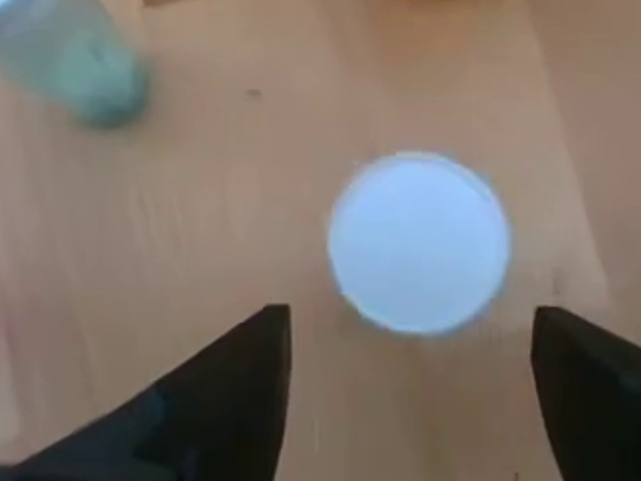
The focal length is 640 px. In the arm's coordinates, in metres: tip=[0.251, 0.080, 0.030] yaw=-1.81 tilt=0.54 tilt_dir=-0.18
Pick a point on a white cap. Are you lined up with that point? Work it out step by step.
White cap: pixel (418, 236)
Going straight down, the gripper lands at: (418, 345)
Offset right in the image ≈ -0.002 m
Offset up in the image ≈ 0.015 m
Image right, in the arm's axes = (cos(yaw), sin(yaw)) = (cos(-1.81), sin(-1.81)) = (-0.237, -0.972)
Image up, in the arm's axes = (-sin(yaw), cos(yaw)) = (0.972, -0.237)
Move = offset right × image right + offset up × image up = -0.002 × (-0.237, -0.972) + 0.015 × (0.972, -0.237) = (0.015, -0.002) m
New position = tip + move = (0.251, 0.080) + (0.015, -0.002) = (0.266, 0.078) m
Length of the move = √(0.015² + (-0.002)²) = 0.015 m
Lined up (within 0.02 m)? 0.015 < 0.02, so yes
